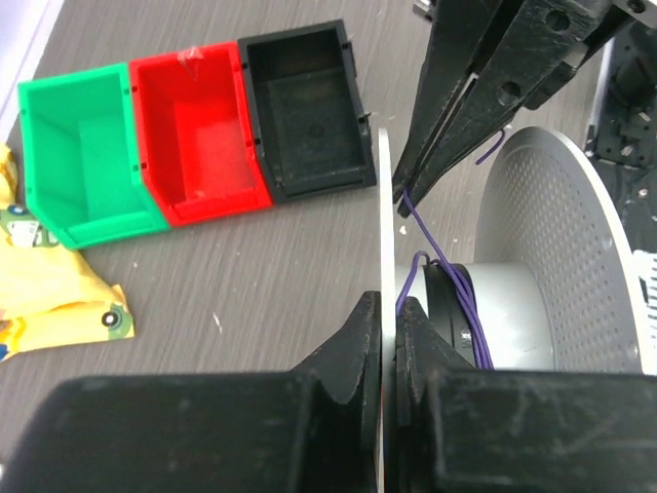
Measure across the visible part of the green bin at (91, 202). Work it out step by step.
Actual size: about 18.6 cm
Opposite edges: (68, 74), (103, 242)
Size in the image = sqrt((103 - 68)^2 + (242 - 74)^2) = 172 px
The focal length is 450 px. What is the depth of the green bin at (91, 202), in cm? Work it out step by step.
Depth = focal length * actual size / size in the image = 450 * 18.6 / 172 = 48.7 cm
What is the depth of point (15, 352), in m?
0.50
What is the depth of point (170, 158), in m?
0.52
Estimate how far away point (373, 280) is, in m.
0.52
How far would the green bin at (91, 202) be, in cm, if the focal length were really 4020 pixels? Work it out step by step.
Depth = focal length * actual size / size in the image = 4020 * 18.6 / 172 = 434.7 cm
